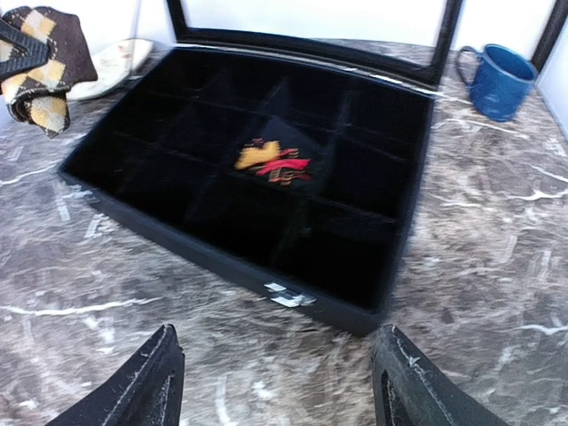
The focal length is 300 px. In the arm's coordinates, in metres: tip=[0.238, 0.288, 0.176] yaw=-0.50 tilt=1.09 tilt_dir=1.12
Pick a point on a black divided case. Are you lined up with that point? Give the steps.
Black divided case: at (316, 244)
Where the gripper would land if lowered straight down: (295, 390)
Error right in the image: about 0.023 m
Error up in the image: about 0.130 m
Image right, in the arm's axes = (cos(yaw), sin(yaw)) = (cos(-0.50), sin(-0.50)) = (0.878, -0.479)
Image up, in the arm's axes = (-sin(yaw), cos(yaw)) = (0.479, 0.878)
Move = error right * image right + error up * image up = 0.023 * (0.878, -0.479) + 0.130 * (0.479, 0.878) = (0.082, 0.103) m
Target = tip + move = (0.238, 0.288) + (0.082, 0.103) = (0.320, 0.391) m
Length of the move = sqrt(0.082^2 + 0.103^2) = 0.132 m
Lined up (within 0.02 m)? 0.132 >= 0.02, so no
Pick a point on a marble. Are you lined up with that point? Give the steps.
Marble: at (480, 301)
Where the gripper would land if lowered straight down: (295, 390)
Error right in the image: about 0.182 m
Error up in the image: about 0.061 m
Image right, in the arm's axes = (cos(yaw), sin(yaw)) = (cos(-0.50), sin(-0.50)) = (0.878, -0.479)
Image up, in the arm's axes = (-sin(yaw), cos(yaw)) = (0.479, 0.878)
Move = error right * image right + error up * image up = 0.182 * (0.878, -0.479) + 0.061 * (0.479, 0.878) = (0.189, -0.034) m
Target = tip + move = (0.238, 0.288) + (0.189, -0.034) = (0.427, 0.254) m
Length of the move = sqrt(0.189^2 + (-0.034)^2) = 0.192 m
Lined up (within 0.02 m)? 0.192 >= 0.02, so no
